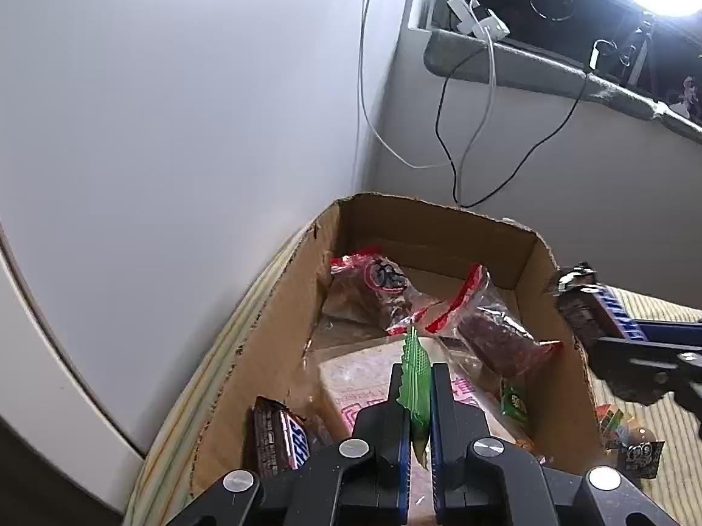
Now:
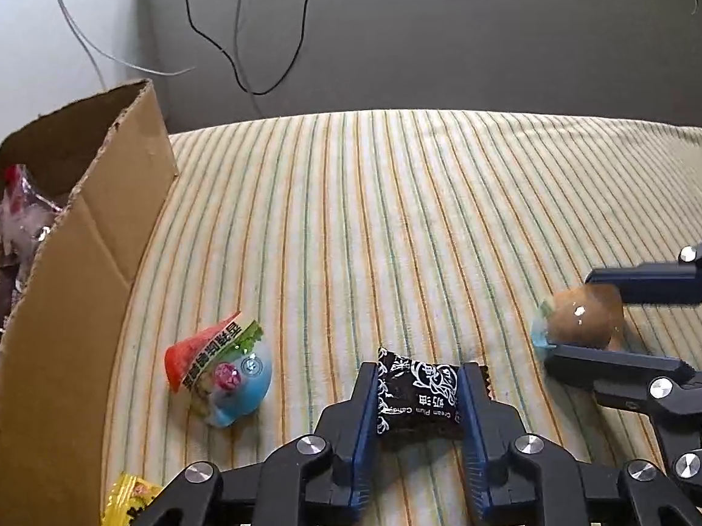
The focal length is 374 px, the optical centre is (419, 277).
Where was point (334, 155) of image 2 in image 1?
hidden
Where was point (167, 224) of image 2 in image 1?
hidden
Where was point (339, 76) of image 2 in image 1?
[530, 217]
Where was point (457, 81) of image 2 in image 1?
[612, 247]
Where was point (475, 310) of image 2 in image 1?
[681, 426]
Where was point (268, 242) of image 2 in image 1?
hidden
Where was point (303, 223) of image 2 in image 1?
hidden
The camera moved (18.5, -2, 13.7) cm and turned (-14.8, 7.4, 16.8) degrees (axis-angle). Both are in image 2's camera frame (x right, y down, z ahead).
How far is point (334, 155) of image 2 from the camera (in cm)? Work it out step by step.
In image 1: hidden, so can't triangulate
Depth by eye ≈ 20.5 cm
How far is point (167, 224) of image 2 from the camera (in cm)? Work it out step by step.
In image 1: hidden, so can't triangulate
Depth by eye ≈ 16.4 cm
